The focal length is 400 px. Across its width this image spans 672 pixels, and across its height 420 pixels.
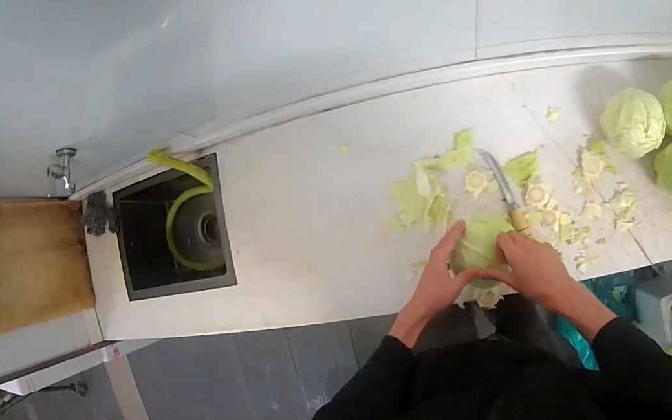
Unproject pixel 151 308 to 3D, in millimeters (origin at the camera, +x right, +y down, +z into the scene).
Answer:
(-496, 242, 942)

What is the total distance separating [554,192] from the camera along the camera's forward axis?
25.80 inches

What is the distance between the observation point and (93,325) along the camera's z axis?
0.997 m

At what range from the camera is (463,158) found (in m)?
0.712

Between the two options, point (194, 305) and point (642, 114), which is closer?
point (642, 114)

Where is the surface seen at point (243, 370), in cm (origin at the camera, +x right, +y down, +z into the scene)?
(-45.0, 70.8, 167.8)

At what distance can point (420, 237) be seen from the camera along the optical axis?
743mm

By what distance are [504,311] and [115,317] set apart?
3.501 ft

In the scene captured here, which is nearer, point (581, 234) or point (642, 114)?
point (642, 114)

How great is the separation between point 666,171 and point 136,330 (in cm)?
129.0

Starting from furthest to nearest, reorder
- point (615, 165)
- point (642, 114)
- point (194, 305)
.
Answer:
point (194, 305) > point (615, 165) > point (642, 114)

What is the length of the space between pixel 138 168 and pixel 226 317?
0.442m

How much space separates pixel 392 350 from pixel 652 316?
1.111 m

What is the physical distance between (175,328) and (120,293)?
212 mm

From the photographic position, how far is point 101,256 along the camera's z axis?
0.996 metres

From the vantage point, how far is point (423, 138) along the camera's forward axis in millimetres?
734

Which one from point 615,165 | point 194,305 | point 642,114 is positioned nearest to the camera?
point 642,114

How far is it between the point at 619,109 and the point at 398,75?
0.418 metres

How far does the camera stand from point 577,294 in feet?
1.462

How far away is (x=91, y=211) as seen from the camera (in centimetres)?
99.9

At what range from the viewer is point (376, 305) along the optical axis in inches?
30.85

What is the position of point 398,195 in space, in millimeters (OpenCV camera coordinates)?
(119, -29, 757)

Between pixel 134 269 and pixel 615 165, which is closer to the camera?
pixel 615 165
